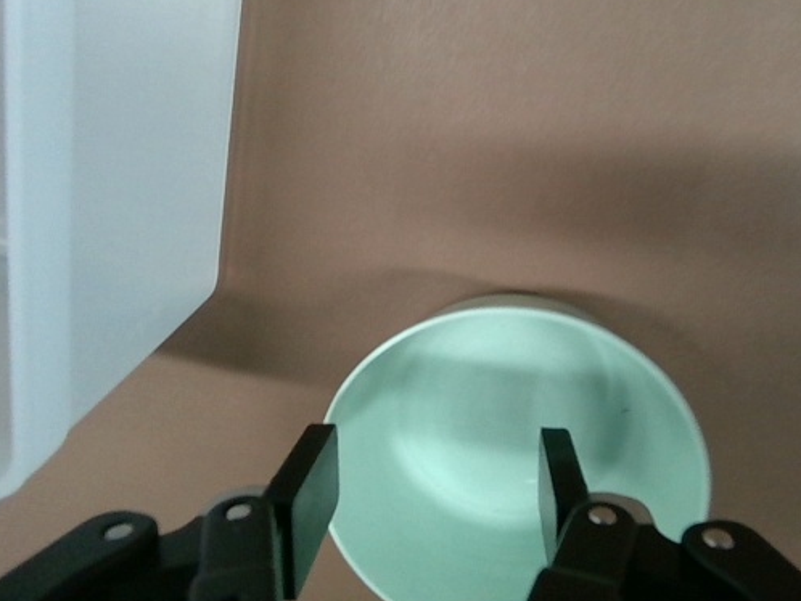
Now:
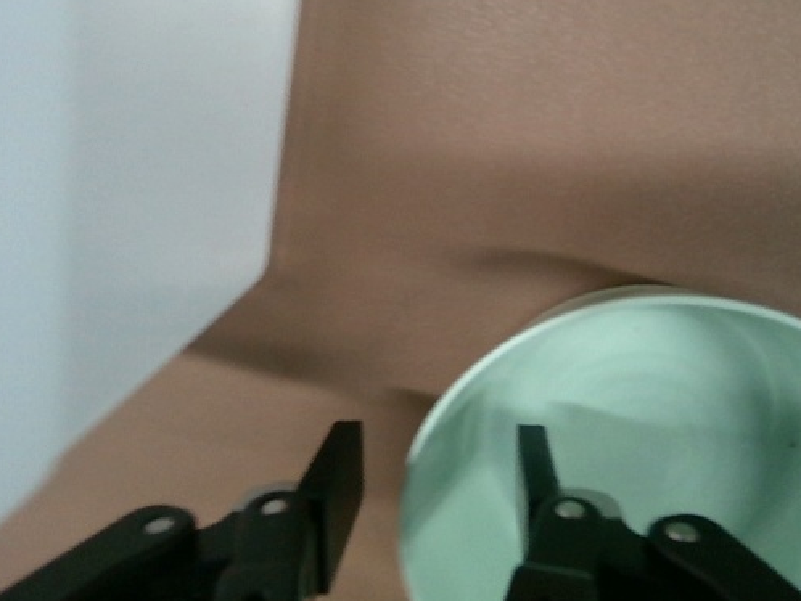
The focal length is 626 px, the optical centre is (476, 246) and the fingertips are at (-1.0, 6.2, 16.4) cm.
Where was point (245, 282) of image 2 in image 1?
[201, 296]
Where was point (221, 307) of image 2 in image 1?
[182, 319]
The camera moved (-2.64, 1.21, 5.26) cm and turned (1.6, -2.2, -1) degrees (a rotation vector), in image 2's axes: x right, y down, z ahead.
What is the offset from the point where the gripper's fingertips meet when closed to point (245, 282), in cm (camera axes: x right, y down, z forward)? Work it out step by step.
Same point in image 1: (201, 296)
Lens distortion: small
With the camera's turn undone = (201, 296) rotated by (-1.6, 2.2, 1) degrees = (228, 308)
Shift in y = 308 - 282 = 26 px
Pixels from centre = 308 - 246 = 62 px
Depth = (focal length × move down - pixels from centre × move ahead) / shift = (626 × 1.21 - 62 × 5.26) / 26 = (757.46 - 326.12) / 26 = 431.34 / 26 = 16.6 cm
Right of the camera = (x - centre x) × depth / focal length = (245 - 476) × 16.6 / 626 = -6.1 cm
Down from the camera = (y - centre y) × depth / focal length = (282 - 246) × 16.6 / 626 = 1.0 cm
From the fingertips = (right, down, depth) - fingertips = (-6.1, 1.0, 16.6) - (-1.0, 6.2, 16.4) = (-5.1, -5.2, 0.2) cm
Would closing now pinch that exact spot? no
